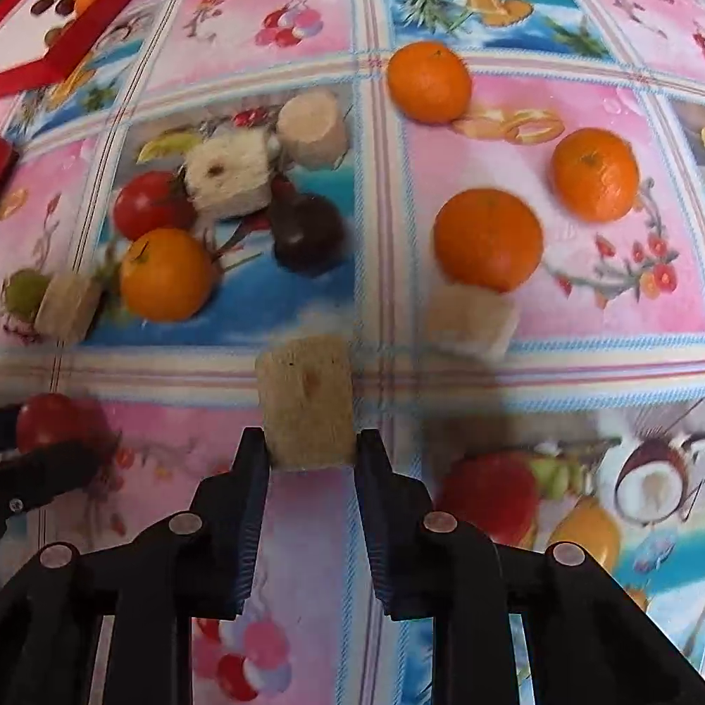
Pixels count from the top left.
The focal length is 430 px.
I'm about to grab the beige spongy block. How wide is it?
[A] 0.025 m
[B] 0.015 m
[A]
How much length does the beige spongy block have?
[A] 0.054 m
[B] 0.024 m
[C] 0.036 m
[C]
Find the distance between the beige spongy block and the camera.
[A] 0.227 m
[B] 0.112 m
[B]
